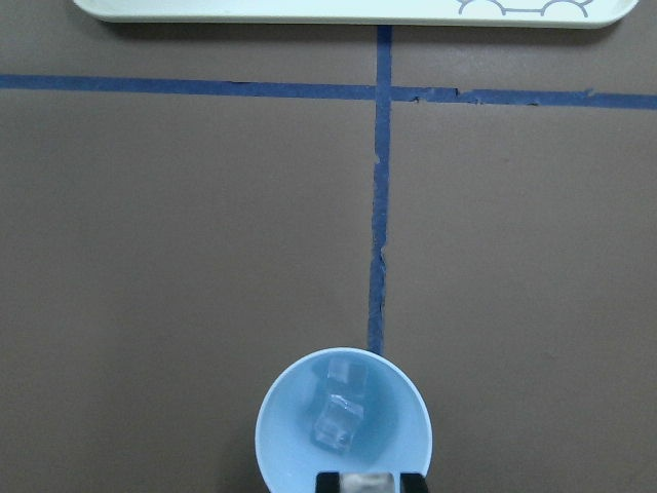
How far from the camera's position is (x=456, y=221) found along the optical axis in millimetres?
299

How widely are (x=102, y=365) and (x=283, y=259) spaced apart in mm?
129

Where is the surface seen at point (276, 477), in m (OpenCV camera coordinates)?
(-0.024, 0.105, 0.215)

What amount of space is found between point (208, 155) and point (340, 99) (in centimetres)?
9.3

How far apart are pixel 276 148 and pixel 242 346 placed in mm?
127

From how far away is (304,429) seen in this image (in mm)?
271

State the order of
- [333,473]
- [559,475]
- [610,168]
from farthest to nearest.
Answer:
1. [610,168]
2. [559,475]
3. [333,473]

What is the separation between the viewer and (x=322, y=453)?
0.27 m

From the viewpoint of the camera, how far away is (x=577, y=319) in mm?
291

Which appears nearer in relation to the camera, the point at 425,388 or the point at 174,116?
the point at 425,388

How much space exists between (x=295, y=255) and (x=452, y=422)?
13.9cm

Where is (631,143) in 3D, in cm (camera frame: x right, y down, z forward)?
(19.4, -6.5, 30.3)

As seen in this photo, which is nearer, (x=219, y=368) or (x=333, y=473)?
(x=333, y=473)

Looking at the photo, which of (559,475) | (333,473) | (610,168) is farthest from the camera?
(610,168)

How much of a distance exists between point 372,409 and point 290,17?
250 mm

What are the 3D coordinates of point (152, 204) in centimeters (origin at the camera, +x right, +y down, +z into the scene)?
(-11.3, -2.6, 30.3)

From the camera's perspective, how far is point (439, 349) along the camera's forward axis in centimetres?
29.0

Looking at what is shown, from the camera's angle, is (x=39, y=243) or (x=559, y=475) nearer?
(x=559, y=475)

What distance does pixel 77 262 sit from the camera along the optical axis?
30.0 cm

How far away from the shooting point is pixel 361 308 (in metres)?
0.29

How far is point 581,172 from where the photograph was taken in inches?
11.87

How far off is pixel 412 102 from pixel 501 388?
0.19m

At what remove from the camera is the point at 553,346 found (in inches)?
11.39
